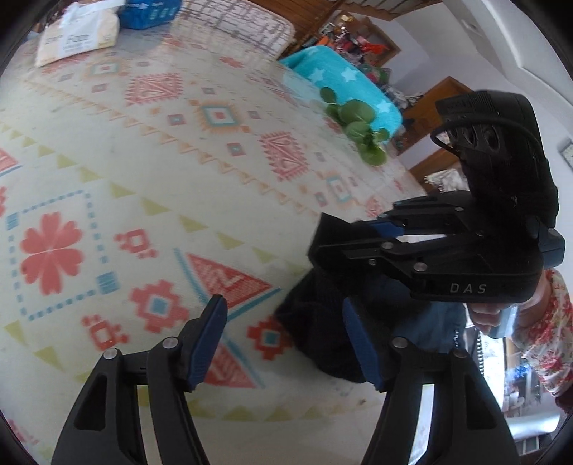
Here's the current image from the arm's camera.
**Question:** Checking: how far is the spot at pixel [350, 197] from my camera right now (centimeters)? Roughly is fine.
**Answer:** 31 cm

**Question:** Along the viewing direction, how far away is the spot at pixel [410, 387] (centimeters)? Roughly is fine.
**Answer:** 5 cm

**Question:** How far is the spot at pixel [278, 287] from me, looking through this camera (centimeters)? Roughly is fine.
**Answer:** 17 cm

**Question:** Estimate how far from the lens the spot at pixel [357, 161] is. Use centimeters. Roughly is fine.
**Answer:** 40 cm

